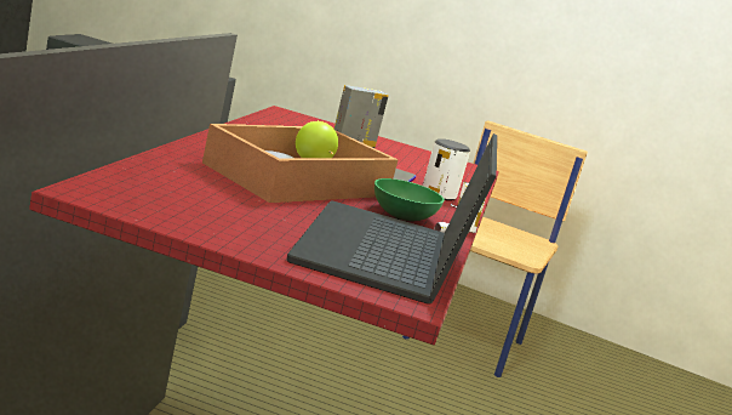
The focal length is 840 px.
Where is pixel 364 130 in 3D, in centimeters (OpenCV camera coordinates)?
(-0.4, -15.8, 171.5)

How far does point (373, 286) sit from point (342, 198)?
0.394 m

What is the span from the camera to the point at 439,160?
166.5 centimetres

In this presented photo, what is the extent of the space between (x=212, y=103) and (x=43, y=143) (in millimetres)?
748

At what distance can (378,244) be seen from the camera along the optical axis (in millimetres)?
1289

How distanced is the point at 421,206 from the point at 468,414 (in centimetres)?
157.8

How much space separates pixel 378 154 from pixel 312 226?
358 millimetres

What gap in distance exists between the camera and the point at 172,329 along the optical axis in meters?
2.360

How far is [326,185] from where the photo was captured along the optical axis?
1.476 meters

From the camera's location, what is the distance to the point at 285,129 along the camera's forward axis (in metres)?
1.618

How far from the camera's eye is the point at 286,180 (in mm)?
1401

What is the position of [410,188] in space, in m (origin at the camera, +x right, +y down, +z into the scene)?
(0.083, -0.035, 1.562)

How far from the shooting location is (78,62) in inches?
57.34

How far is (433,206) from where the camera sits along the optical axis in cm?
146.1

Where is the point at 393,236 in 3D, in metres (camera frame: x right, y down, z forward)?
(0.044, 0.046, 1.347)

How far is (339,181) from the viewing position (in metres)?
1.497

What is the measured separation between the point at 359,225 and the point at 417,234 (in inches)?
3.95
